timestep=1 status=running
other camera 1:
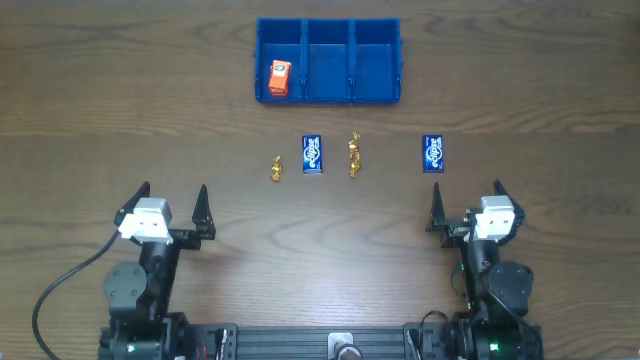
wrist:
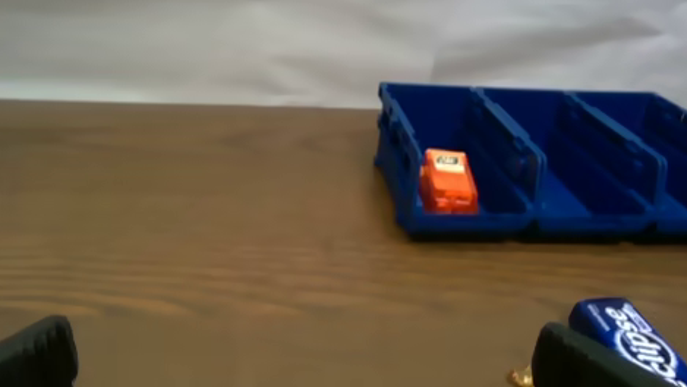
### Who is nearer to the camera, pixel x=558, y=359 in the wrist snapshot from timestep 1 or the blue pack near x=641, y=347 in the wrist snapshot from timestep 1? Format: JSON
{"result": "pixel x=558, y=359 in the wrist snapshot from timestep 1"}

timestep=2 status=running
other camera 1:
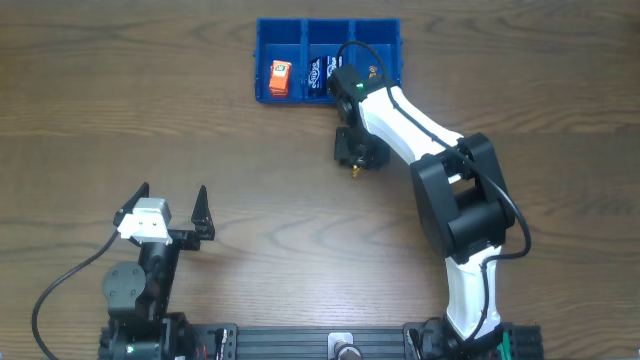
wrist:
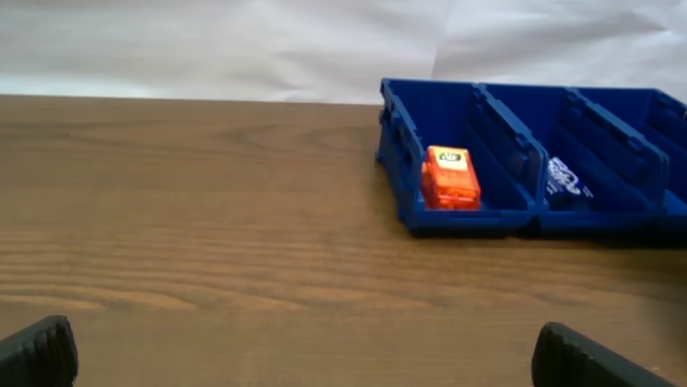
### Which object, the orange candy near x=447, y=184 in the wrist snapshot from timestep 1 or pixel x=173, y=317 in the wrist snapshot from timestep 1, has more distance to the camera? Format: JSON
{"result": "orange candy near x=447, y=184 in the wrist snapshot from timestep 1"}

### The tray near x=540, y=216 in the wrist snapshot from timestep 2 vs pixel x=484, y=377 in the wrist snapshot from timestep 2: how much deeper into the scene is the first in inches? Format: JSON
{"result_in": 3.6}

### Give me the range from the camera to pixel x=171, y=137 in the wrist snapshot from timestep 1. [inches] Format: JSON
{"result_in": 20.3}

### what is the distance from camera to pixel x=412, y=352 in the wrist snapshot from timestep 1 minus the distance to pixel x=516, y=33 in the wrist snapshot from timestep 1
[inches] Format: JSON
{"result_in": -11.2}

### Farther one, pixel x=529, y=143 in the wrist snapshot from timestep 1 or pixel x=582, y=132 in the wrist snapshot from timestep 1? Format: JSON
{"result": "pixel x=582, y=132 in the wrist snapshot from timestep 1"}

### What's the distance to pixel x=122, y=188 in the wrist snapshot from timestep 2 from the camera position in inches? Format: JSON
{"result_in": 16.5}

